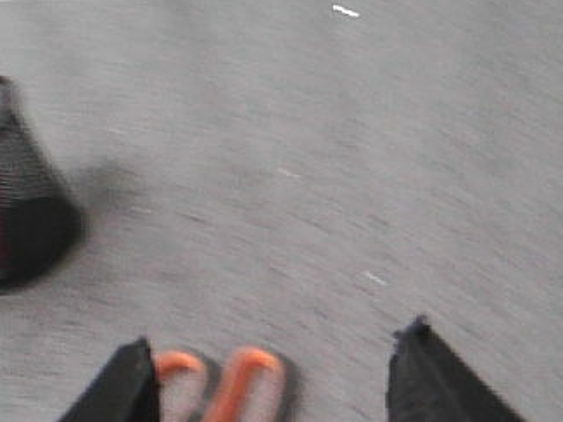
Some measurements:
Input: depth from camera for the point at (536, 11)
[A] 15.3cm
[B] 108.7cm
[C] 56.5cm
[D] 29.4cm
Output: C
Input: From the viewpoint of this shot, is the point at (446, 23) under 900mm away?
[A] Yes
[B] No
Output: A
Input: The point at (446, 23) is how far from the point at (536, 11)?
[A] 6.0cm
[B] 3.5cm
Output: A
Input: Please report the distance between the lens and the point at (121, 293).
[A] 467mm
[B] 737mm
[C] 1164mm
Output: A
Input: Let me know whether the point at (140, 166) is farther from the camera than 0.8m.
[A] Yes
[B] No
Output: B
